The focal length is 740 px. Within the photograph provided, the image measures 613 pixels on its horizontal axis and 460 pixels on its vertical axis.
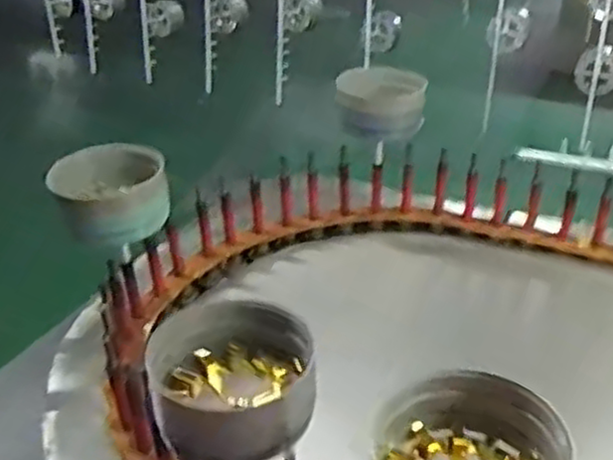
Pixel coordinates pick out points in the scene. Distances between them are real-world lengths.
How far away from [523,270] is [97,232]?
2.162 feet

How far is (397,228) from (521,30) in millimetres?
1395

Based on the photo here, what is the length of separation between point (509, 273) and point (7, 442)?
0.791 meters

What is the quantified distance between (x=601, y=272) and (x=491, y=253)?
0.172 metres

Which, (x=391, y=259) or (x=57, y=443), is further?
(x=391, y=259)

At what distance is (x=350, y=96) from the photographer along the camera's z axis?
44.80 inches

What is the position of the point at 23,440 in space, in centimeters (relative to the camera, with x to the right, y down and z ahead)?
(-39.9, 29.7, 104.5)

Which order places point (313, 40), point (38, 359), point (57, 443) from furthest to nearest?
point (313, 40)
point (38, 359)
point (57, 443)

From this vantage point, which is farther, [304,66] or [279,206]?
[304,66]

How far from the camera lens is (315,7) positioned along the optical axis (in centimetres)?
266.0

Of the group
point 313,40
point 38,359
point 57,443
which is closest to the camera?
point 57,443

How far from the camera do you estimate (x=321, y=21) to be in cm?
267.5

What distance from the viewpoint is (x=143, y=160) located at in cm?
93.1

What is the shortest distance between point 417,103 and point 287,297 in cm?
36.8

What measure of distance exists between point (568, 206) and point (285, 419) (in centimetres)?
70.8

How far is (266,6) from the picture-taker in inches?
111.73

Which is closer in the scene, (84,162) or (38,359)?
(84,162)

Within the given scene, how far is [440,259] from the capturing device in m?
1.204

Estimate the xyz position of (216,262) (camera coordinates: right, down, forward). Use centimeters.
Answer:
(-14.2, 5.2, 116.1)

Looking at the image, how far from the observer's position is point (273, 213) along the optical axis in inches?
48.07

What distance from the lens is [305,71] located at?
9.258 feet

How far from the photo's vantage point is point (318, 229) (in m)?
1.256

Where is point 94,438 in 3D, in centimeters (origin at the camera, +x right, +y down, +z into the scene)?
(-25.1, 24.7, 87.6)
